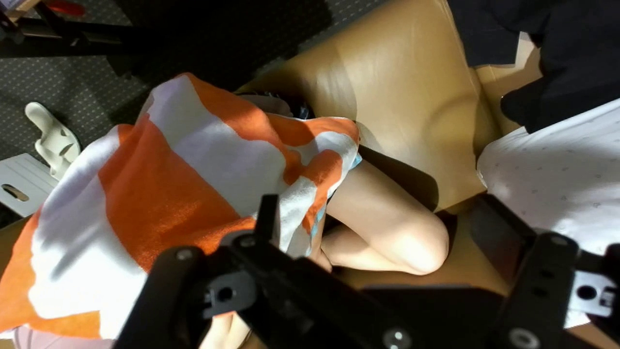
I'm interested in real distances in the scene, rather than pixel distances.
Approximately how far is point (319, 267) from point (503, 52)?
2.402 feet

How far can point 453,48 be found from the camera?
2.364ft

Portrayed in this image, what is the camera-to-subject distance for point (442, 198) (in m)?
0.812

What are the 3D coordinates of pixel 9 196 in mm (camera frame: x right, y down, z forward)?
(-1110, 77, 1308)

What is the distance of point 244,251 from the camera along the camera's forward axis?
11.1 cm

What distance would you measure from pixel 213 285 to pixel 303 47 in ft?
3.822

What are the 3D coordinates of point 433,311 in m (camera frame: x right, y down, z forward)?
(0.030, 0.034, 0.088)

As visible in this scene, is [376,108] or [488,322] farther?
[376,108]

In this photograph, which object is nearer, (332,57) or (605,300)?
(605,300)

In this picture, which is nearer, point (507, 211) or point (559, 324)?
point (559, 324)

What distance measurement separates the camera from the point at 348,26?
77.2 cm

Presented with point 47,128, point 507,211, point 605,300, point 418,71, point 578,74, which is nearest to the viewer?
point 605,300

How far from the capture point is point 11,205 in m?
1.282

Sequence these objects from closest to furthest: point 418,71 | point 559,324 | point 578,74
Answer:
point 559,324 → point 578,74 → point 418,71

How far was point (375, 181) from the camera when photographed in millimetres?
713

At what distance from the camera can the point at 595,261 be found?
4.49 inches

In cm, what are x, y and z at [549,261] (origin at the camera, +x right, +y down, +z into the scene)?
(6.7, 2.4, 10.0)

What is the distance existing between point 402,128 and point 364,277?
34.5 cm

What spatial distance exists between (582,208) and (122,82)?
4.608 feet

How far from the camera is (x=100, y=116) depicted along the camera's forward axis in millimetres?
1375

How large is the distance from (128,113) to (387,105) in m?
1.051

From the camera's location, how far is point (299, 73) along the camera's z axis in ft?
2.532

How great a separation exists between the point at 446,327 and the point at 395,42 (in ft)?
2.371
